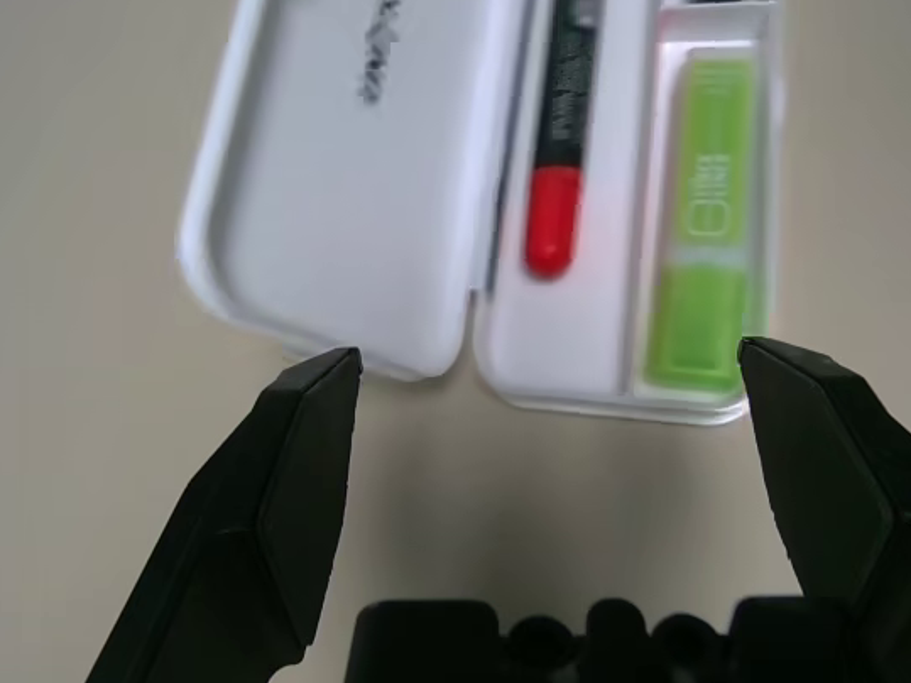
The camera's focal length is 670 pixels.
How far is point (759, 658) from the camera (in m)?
0.060
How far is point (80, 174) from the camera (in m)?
0.262
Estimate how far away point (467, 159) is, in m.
0.223
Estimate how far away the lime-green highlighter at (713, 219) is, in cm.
19.9
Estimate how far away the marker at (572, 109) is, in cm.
21.8
